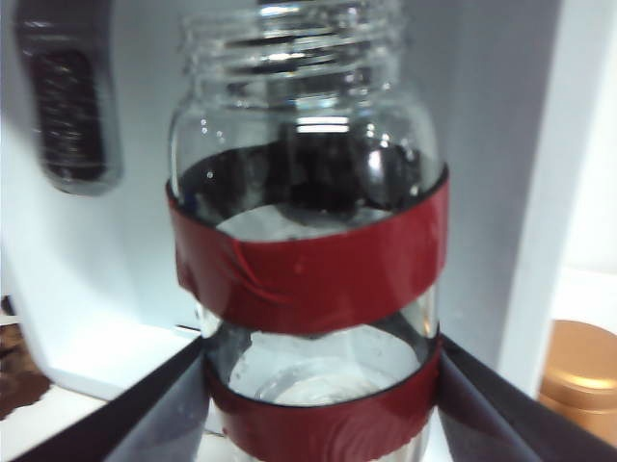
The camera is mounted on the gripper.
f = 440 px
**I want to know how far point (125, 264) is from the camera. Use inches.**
10.1 inches

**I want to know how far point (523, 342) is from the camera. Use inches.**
5.9 inches

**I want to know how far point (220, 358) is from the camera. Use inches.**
3.5 inches

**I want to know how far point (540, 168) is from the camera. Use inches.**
5.0 inches

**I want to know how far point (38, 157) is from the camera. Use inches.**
7.1 inches

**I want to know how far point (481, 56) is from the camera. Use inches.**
5.1 inches

